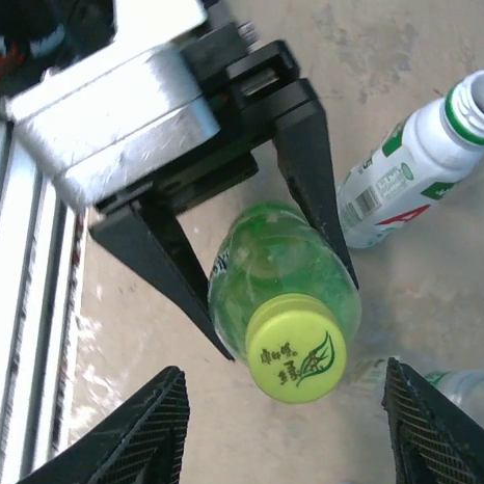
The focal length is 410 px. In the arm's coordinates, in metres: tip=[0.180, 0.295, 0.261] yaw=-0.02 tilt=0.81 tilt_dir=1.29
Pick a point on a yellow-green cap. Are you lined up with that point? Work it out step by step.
Yellow-green cap: at (295, 348)
Going straight down, the gripper lands at: (266, 382)
Error right in the image ≈ 0.008 m
Error up in the image ≈ 0.009 m
Image right, in the arm's axes = (cos(yaw), sin(yaw)) = (cos(-0.02), sin(-0.02)) = (1.000, -0.020)
Image up, in the arm's axes = (-sin(yaw), cos(yaw)) = (0.020, 1.000)
Move = error right · image right + error up · image up = 0.008 · (1.000, -0.020) + 0.009 · (0.020, 1.000) = (0.008, 0.009) m
Goal = tip + move = (0.180, 0.295) + (0.008, 0.009) = (0.188, 0.304) m
Distance to move = √(0.008² + 0.009²) = 0.012 m
Lined up (within 0.02 m)? 0.012 < 0.02, so yes
